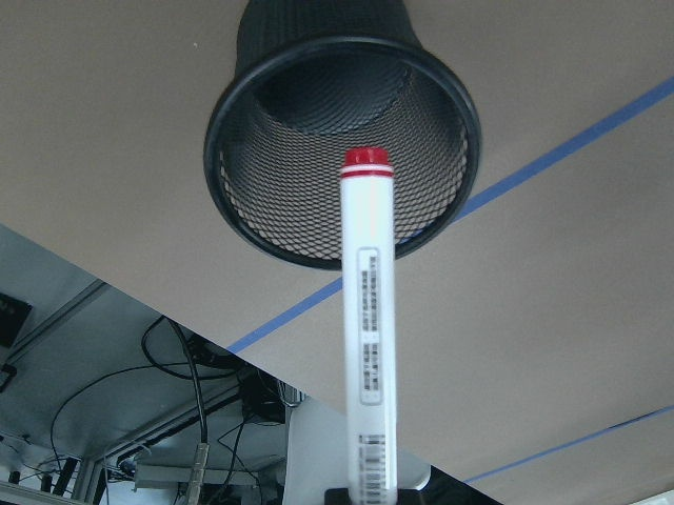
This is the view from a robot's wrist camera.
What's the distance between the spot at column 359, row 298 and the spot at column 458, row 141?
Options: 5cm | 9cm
9cm

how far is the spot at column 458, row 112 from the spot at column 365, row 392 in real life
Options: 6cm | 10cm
10cm

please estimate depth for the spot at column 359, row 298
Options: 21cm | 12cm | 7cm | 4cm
12cm

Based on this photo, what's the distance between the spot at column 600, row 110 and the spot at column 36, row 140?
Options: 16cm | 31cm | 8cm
31cm

